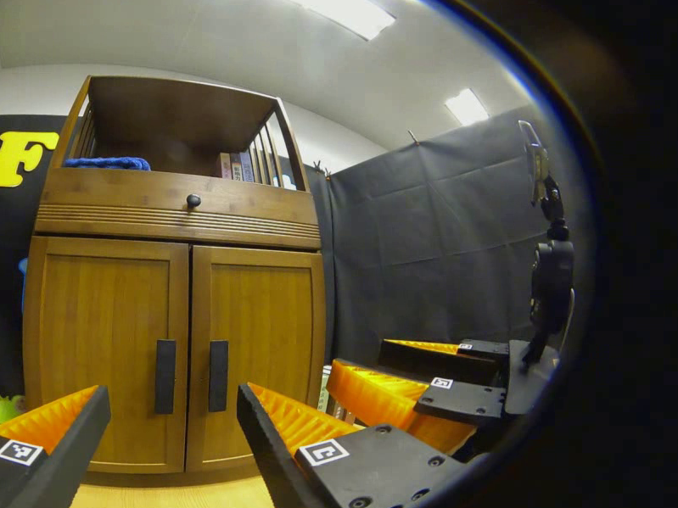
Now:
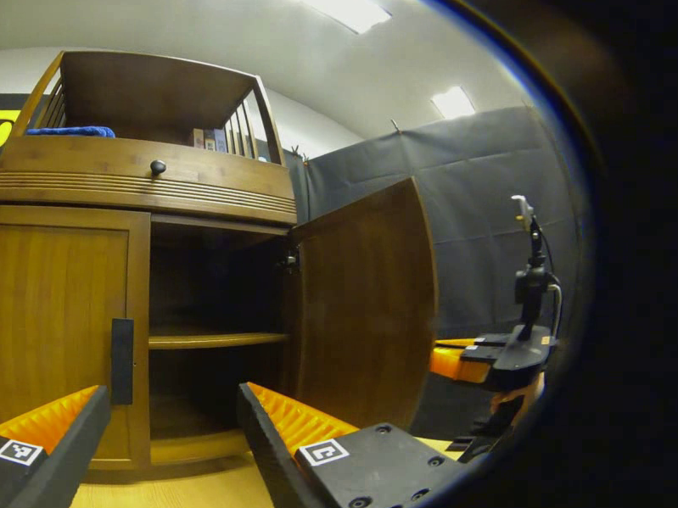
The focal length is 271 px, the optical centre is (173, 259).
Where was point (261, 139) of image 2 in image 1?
[284, 157]
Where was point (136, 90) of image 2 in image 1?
[163, 115]
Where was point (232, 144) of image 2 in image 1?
[257, 167]
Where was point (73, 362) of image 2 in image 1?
[120, 379]
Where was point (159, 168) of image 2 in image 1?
[195, 201]
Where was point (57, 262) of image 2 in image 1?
[105, 290]
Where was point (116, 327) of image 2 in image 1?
[160, 348]
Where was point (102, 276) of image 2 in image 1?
[146, 302]
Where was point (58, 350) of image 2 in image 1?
[107, 368]
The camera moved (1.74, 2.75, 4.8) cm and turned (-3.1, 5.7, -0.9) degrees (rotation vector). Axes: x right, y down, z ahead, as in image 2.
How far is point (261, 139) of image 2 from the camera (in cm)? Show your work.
In image 1: (284, 157)
Lens distortion: too large to triangulate
Depth: about 118.1 cm
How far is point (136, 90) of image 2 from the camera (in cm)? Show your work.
In image 1: (163, 115)
Lens distortion: too large to triangulate
Depth: about 71.7 cm
